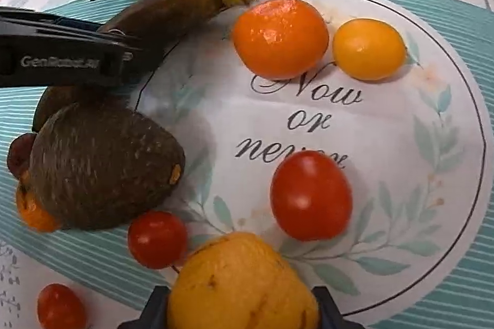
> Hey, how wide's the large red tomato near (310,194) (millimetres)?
Close to 32 mm.
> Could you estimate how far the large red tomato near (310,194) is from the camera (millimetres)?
Roughly 118 mm.
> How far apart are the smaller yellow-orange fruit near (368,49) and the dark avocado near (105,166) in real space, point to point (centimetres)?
Just about 12.8 cm.
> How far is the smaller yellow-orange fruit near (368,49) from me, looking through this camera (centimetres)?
12.6 cm from the camera.
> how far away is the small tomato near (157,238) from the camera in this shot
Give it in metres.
Approximately 0.136 m.
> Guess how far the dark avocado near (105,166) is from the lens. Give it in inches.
I'd say 4.9 in.
